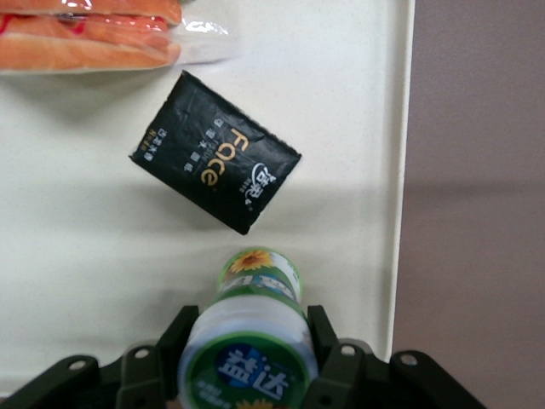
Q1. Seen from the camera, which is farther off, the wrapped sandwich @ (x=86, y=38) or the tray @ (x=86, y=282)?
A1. The tray.

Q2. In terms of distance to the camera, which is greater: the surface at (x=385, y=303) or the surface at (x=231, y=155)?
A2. The surface at (x=385, y=303).

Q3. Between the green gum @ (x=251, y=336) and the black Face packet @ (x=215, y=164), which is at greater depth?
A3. The black Face packet.

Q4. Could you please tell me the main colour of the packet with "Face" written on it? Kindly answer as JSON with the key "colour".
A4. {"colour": "black"}

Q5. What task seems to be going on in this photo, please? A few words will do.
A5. Gripping a green-and-white container

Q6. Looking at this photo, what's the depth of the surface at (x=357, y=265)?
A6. 205 millimeters.

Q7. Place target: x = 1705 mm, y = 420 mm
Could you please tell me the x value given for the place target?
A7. The x value for the place target is 1705 mm.

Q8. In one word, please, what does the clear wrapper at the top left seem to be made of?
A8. Plastic

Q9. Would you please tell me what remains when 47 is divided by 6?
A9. A remainder of 5

